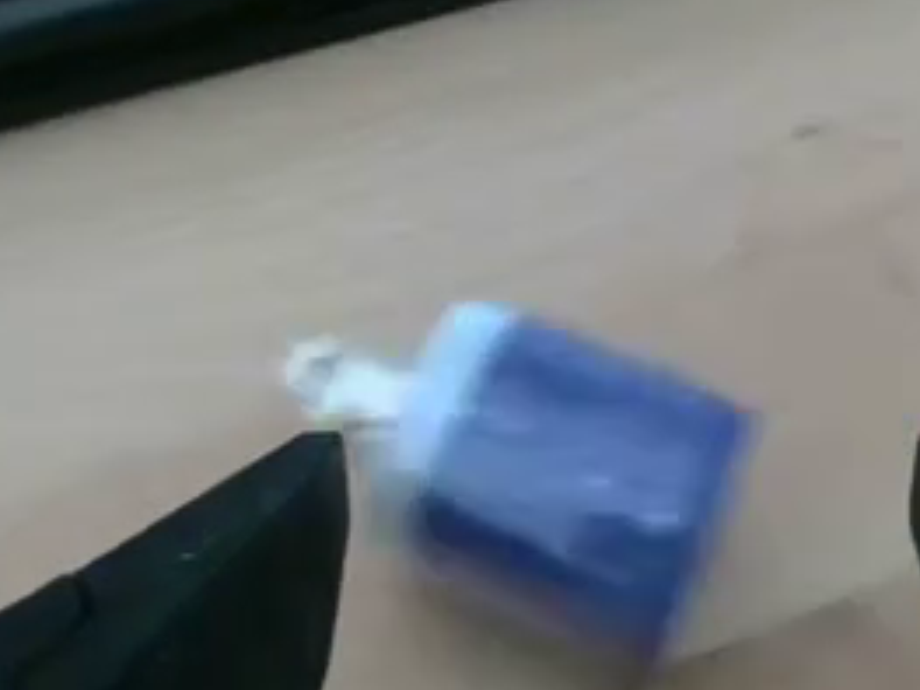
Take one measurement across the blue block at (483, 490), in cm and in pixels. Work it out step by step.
Physical size ≈ 3.0 cm
Edge pixels: (438, 584), (564, 326)
Apparent size = √((564 - 438)² + (584 - 326)²) = 287 px
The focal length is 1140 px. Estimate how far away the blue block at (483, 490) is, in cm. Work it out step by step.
Depth = focal length × physical size / apparent size = 1140 × 3.0 / 287 = 11.9 cm
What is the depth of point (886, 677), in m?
0.13
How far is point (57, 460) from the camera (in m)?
0.14
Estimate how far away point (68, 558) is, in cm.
13.7
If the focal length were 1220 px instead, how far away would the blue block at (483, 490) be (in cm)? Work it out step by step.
Depth = focal length × physical size / apparent size = 1220 × 3.0 / 287 = 12.8 cm
